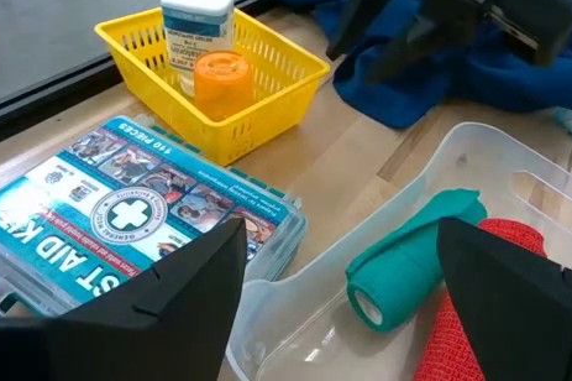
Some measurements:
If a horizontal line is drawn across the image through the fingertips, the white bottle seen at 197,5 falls above it.
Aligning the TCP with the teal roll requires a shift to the right.
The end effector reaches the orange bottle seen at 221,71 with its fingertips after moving 2.6 inches left, 0.9 inches up and 6.6 inches forward.
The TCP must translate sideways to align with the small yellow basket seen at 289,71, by 1.0 inches left.
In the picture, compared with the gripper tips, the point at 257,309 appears lower.
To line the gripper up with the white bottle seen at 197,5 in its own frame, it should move 3.5 inches left and 2.5 inches up.
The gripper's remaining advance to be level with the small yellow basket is 9.4 inches.
